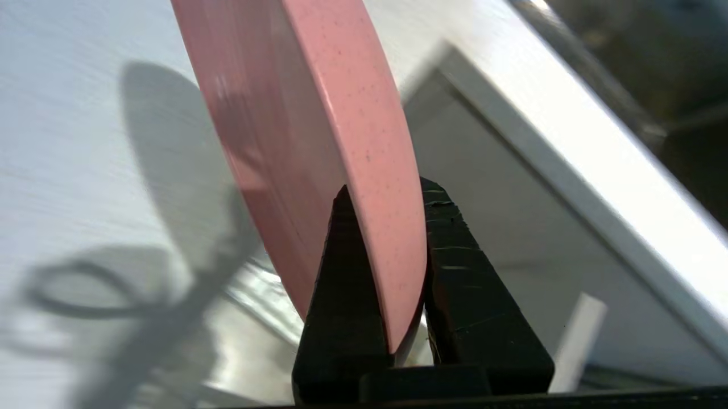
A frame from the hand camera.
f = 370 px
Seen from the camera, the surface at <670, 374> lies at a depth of fifty-seven centimetres.
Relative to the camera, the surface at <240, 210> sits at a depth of thirty centimetres.
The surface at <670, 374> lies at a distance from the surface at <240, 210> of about sixty-nine centimetres.
